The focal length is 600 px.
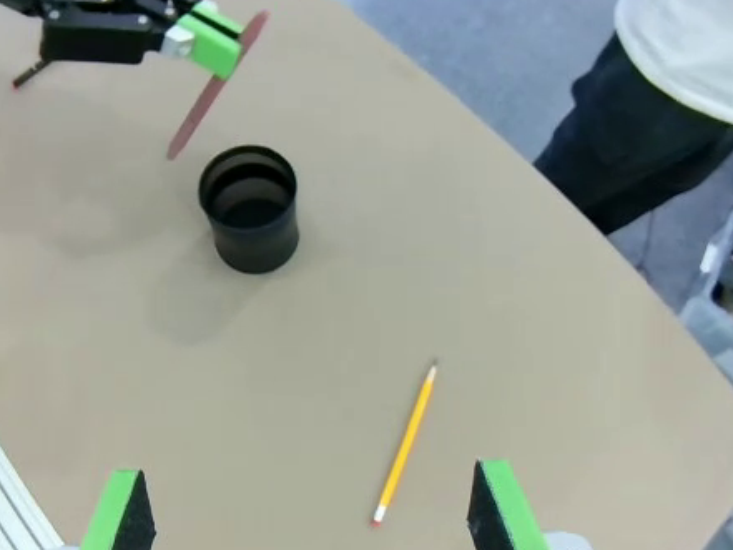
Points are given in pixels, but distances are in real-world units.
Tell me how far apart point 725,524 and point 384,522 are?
1.470m

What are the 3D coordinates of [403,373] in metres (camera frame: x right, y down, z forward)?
(0.034, 0.088, 0.544)

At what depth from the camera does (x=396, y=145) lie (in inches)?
24.78

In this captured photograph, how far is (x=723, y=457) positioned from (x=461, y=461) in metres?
0.295

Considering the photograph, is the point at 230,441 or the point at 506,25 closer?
the point at 230,441

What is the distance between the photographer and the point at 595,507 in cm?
51.2

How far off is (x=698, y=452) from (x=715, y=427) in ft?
0.115

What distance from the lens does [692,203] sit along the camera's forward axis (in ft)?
5.795

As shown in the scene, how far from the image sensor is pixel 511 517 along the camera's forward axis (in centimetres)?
11.2

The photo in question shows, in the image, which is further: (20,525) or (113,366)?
(20,525)

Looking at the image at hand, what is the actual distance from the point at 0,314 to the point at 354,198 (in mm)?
378

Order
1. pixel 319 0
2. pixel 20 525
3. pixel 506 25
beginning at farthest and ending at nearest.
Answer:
pixel 506 25, pixel 319 0, pixel 20 525

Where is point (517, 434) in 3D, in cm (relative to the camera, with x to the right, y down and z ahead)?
(14.1, 14.4, 53.1)

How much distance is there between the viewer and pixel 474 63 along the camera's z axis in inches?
74.07

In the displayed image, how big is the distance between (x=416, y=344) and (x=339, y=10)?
420mm

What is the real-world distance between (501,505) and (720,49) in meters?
0.776

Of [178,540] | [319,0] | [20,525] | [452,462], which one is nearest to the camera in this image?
[178,540]

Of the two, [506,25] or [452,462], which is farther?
[506,25]

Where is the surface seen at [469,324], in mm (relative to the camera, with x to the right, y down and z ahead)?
(98, 46, 566)

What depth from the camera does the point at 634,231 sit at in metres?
1.704

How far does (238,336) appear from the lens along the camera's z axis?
543 mm

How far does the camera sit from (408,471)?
51.2 cm

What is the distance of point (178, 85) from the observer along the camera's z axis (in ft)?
2.097
